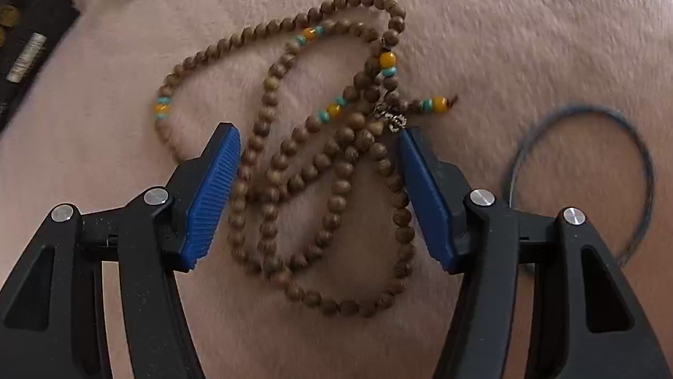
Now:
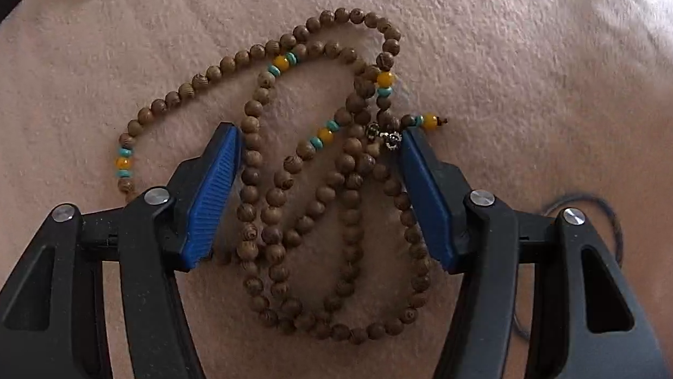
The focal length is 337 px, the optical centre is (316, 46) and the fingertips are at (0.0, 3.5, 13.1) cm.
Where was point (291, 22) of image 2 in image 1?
out of view
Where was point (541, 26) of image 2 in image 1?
out of view
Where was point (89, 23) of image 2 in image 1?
[133, 18]
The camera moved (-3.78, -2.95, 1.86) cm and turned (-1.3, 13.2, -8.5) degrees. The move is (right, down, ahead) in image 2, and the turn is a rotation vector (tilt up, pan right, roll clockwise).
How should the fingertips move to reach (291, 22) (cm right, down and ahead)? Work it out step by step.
In image 1: out of view, so can't triangulate
Depth ≈ 13.9 cm
Right of the camera = (x - centre x) · depth / focal length = (291 - 316) · 13.9 / 337 = -1.0 cm
Down from the camera = (y - centre y) · depth / focal length = (22 - 46) · 13.9 / 337 = -1.0 cm
From the fingertips = (right, down, depth) - fingertips = (-1.0, -1.0, 13.9) - (0.0, 3.5, 13.1) = (-1.0, -4.5, 0.8) cm
If I closed now, would that point be between the fingertips? no
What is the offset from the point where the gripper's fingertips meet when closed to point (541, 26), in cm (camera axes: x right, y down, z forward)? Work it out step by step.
In image 1: out of view, so can't triangulate
Depth ≈ 14.0 cm
Right of the camera ≈ 11.2 cm
Down from the camera ≈ -1.0 cm
From the fingertips = (right, down, depth) - fingertips = (11.2, -1.0, 14.0) - (0.0, 3.5, 13.1) = (11.2, -4.5, 0.9) cm
If I closed now, would that point be between the fingertips? no
